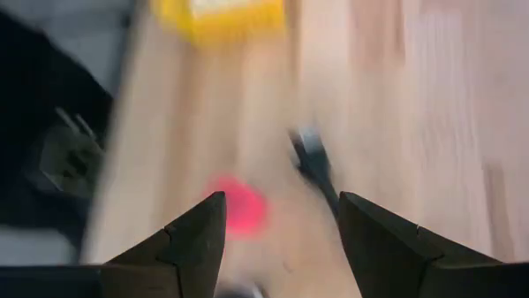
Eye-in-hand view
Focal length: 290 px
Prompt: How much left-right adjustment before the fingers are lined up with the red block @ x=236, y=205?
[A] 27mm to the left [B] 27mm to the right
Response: A

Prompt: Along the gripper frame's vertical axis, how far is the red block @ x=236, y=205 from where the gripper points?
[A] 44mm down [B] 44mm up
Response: A

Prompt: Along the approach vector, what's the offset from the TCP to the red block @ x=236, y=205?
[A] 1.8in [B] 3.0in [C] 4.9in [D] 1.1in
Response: B

